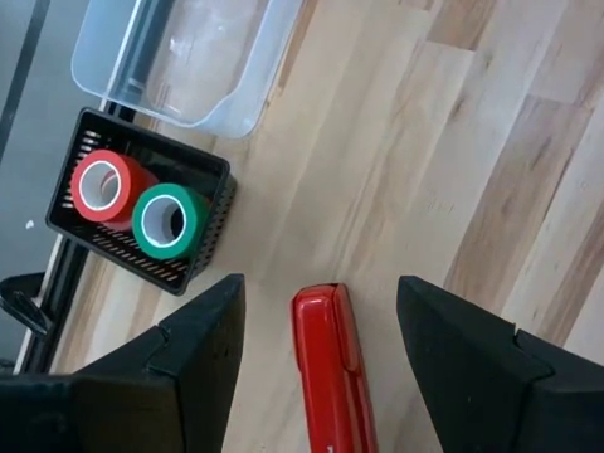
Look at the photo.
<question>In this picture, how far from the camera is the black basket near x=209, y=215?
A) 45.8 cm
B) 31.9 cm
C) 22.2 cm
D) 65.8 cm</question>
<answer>B</answer>
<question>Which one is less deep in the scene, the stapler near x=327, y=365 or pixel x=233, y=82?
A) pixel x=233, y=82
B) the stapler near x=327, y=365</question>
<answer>B</answer>
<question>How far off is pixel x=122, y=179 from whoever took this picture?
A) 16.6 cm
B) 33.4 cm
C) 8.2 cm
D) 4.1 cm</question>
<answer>B</answer>
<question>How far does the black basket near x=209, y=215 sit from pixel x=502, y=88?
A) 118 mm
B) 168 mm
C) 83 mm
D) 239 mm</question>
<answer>D</answer>
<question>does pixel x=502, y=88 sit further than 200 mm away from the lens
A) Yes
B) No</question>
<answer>A</answer>
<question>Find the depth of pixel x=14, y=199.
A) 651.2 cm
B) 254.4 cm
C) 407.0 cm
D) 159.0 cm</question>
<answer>D</answer>
